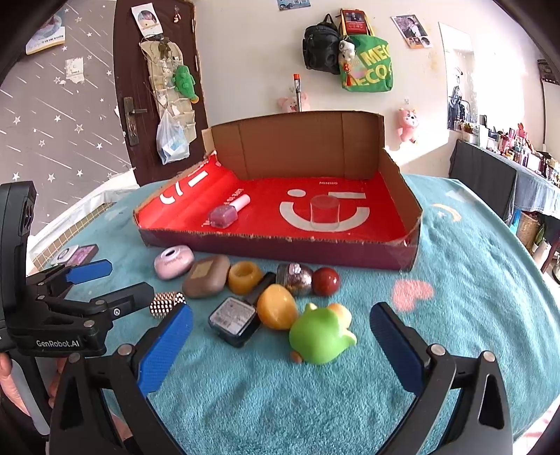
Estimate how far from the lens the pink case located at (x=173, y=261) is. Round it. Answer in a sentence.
The pink case located at (x=173, y=261) is at a depth of 22 cm.
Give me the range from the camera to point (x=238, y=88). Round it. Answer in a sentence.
Point (x=238, y=88) sits 119 cm from the camera.
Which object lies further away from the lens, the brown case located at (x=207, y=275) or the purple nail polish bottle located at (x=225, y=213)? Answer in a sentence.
Depth comparison of the brown case located at (x=207, y=275) and the purple nail polish bottle located at (x=225, y=213): the farther is the purple nail polish bottle.
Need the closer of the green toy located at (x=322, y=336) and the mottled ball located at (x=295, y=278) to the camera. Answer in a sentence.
Of the green toy located at (x=322, y=336) and the mottled ball located at (x=295, y=278), the lower depth value goes to the green toy.
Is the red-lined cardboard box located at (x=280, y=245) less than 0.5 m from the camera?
yes
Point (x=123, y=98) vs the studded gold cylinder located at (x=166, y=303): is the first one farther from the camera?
yes
